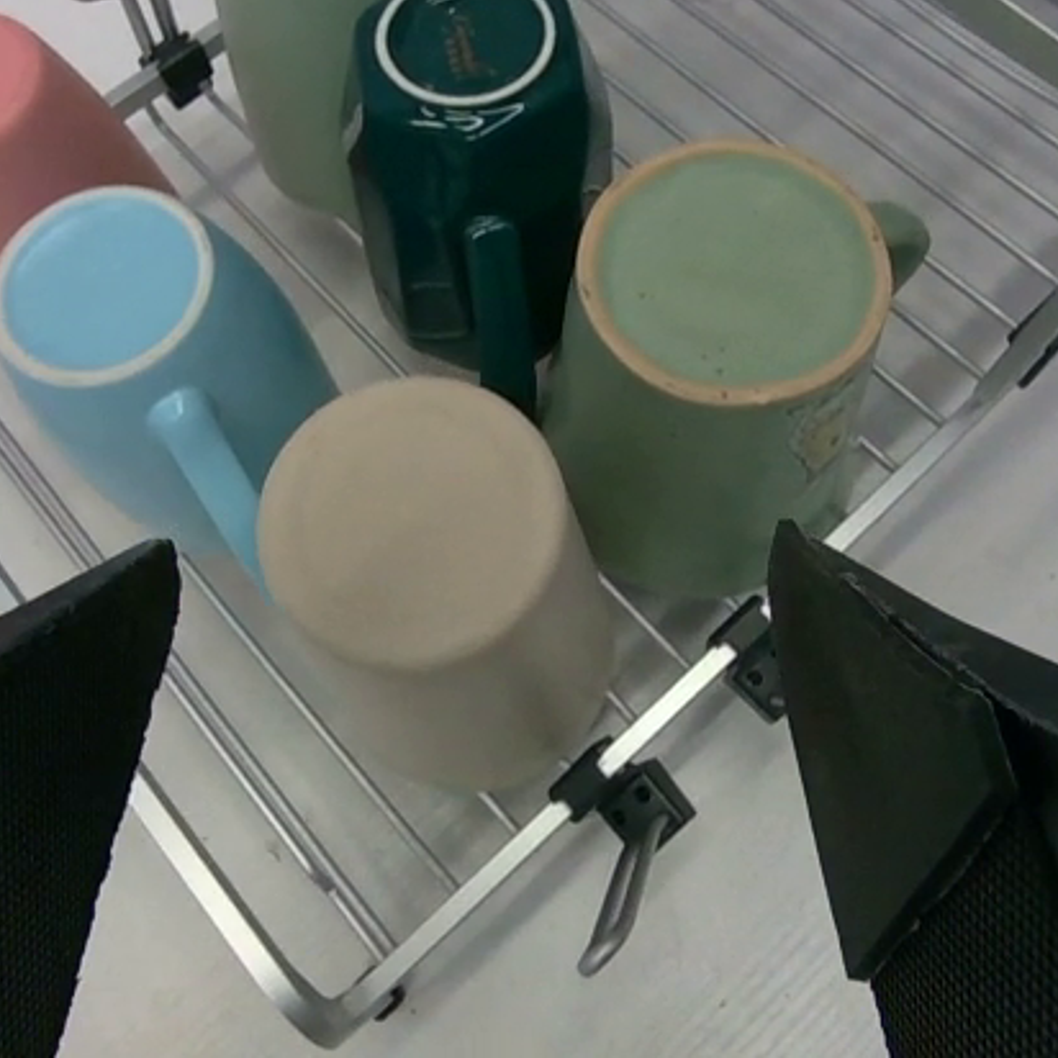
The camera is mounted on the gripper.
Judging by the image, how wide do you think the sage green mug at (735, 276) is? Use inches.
Probably around 3.0 in.
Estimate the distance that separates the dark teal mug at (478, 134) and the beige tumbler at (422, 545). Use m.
The distance is about 0.115 m.
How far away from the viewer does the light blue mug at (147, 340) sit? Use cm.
It's about 24.0 cm away.
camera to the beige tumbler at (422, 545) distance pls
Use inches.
That's 7.5 in.
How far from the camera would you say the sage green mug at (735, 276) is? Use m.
Roughly 0.233 m from the viewpoint.
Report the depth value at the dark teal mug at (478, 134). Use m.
Estimated at 0.252 m.
